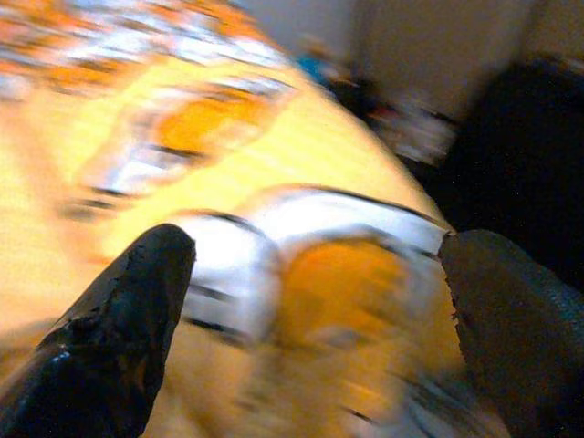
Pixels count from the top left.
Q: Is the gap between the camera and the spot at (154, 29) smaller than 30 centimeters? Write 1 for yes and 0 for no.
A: 0
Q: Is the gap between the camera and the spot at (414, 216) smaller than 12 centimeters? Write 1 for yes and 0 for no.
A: 0
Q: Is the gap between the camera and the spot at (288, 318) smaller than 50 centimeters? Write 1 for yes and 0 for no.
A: 1
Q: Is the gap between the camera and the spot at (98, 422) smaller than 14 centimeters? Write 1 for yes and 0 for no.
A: 1
